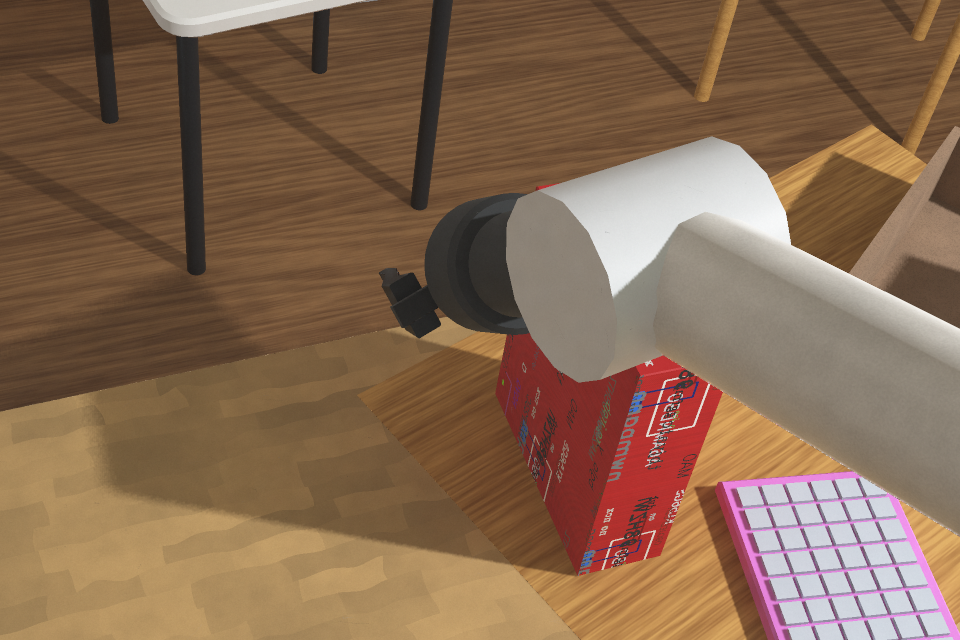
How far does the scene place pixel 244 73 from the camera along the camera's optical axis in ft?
7.983

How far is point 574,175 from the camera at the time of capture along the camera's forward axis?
235.3 cm

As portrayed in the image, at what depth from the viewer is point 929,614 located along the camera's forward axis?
939 millimetres

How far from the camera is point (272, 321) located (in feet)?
6.716

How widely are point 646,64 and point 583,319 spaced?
221.0 cm

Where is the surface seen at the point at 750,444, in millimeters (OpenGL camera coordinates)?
(203, -93, -1045)

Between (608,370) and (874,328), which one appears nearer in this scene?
(874,328)

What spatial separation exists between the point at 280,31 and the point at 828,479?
1.756 metres

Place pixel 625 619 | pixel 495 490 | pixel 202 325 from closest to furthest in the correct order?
pixel 625 619 < pixel 495 490 < pixel 202 325

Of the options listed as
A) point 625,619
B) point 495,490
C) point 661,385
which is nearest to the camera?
point 661,385

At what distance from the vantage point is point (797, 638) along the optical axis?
0.914 meters

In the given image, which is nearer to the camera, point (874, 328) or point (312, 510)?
point (874, 328)

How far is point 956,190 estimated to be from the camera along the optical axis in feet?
4.099

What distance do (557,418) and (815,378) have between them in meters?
0.537

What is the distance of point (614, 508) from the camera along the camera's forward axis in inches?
35.25

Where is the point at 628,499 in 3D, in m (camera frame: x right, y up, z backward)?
(0.095, -0.115, -0.893)

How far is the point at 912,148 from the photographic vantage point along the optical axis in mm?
2484

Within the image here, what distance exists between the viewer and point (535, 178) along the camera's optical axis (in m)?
2.335

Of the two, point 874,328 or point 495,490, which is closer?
point 874,328

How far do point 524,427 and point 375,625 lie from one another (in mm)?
183

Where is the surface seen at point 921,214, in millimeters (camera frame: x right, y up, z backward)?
(395, 94, -1247)

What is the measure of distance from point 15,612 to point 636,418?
409 millimetres

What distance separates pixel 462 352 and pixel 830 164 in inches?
17.01
